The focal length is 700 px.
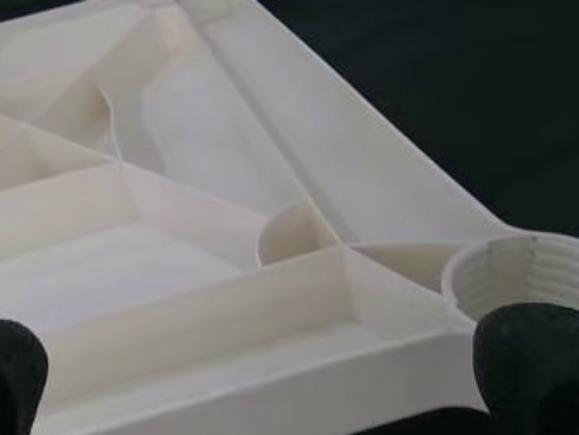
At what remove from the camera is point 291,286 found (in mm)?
206

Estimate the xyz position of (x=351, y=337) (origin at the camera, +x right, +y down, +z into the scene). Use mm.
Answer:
(18, 36, 212)

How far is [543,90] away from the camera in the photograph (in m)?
0.356

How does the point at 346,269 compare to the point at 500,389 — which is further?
the point at 346,269

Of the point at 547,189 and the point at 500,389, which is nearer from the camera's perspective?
the point at 500,389

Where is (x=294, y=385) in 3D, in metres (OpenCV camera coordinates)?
(0.001, 0.040, 0.167)

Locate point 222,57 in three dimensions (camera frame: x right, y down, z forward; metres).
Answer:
(-0.041, -0.097, 0.430)

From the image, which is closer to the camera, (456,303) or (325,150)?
(456,303)

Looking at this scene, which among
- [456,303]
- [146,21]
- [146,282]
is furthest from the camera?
[146,21]

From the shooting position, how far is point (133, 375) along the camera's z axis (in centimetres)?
20.4

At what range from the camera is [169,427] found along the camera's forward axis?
0.541 feet

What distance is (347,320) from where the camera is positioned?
213mm

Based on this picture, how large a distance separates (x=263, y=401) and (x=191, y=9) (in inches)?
15.54

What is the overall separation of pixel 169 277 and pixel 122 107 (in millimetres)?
162

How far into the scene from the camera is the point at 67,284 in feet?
0.862

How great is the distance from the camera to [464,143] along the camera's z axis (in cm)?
31.7

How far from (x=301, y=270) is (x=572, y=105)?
0.641 ft

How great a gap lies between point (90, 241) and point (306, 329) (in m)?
0.115

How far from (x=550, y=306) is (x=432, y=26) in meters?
0.393

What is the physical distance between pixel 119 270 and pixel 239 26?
10.07 inches

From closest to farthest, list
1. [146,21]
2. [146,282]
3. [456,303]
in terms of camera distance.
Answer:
[456,303] < [146,282] < [146,21]

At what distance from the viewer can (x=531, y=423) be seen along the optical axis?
86 millimetres

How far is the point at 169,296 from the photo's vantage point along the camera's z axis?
197mm
